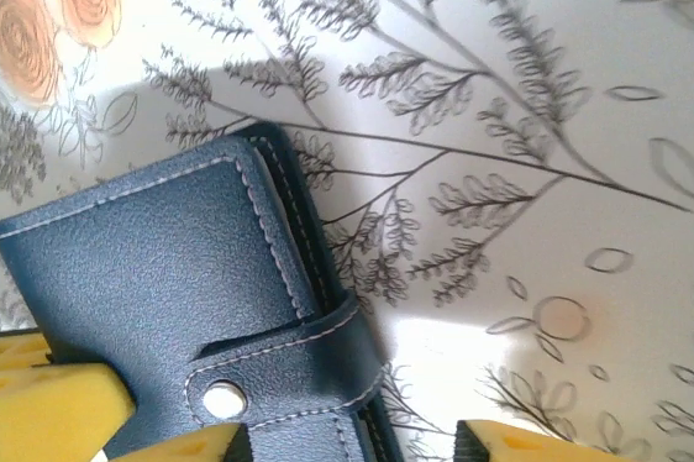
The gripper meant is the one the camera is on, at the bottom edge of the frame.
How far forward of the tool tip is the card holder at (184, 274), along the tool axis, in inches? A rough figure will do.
approximately 1 in
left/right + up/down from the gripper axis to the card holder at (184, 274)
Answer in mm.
left by 36 mm, up by 25 mm
